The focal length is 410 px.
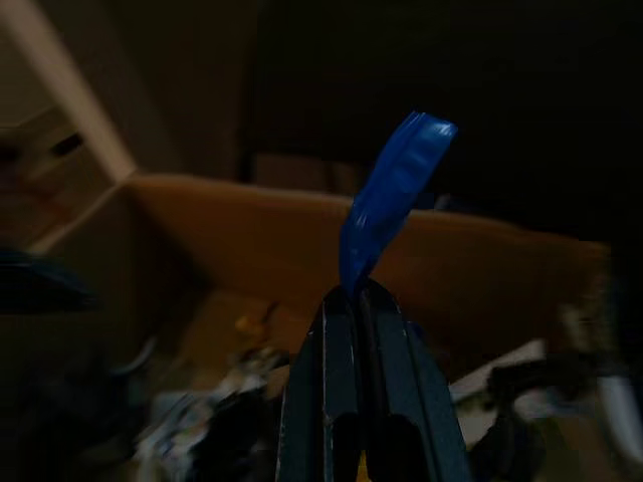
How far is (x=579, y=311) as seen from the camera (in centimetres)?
27.1

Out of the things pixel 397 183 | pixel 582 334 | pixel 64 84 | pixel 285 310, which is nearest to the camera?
pixel 397 183

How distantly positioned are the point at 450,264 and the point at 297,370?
256 mm

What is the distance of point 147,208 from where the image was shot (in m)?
0.427

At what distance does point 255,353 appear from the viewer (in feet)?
1.441

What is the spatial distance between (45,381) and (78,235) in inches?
5.11

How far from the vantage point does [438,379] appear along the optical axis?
0.073 metres

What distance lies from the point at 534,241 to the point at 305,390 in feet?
0.816

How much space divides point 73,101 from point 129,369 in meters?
0.649

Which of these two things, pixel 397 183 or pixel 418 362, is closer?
pixel 418 362

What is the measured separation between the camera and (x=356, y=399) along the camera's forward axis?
6.9 centimetres

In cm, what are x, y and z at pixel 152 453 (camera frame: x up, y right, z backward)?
(-19.4, -15.1, -36.2)

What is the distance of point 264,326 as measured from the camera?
1.499 feet

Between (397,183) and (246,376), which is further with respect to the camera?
(246,376)

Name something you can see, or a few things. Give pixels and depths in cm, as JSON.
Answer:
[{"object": "blue strip", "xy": [394, 196], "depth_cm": 9.8}]

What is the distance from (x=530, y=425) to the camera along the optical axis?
9.43 inches

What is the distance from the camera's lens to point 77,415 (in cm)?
33.5

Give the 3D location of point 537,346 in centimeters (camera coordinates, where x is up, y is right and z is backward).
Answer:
(-7.2, 14.0, -26.6)
